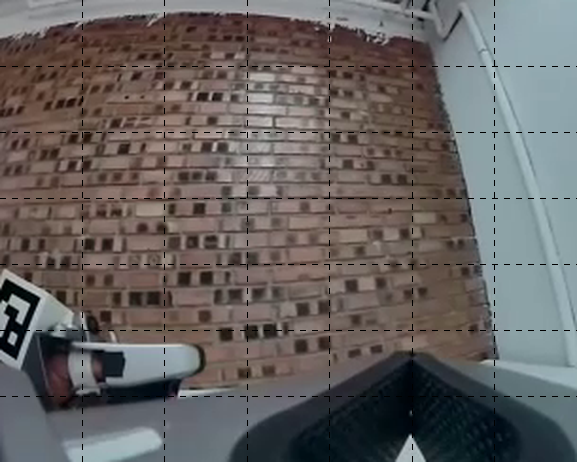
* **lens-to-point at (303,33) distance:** 1327 mm
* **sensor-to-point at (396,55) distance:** 1307 mm
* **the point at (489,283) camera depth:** 949 mm
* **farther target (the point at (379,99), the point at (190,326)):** The point at (379,99)
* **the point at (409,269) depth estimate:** 1007 mm
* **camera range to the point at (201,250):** 1042 mm
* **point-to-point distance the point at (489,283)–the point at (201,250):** 1091 mm
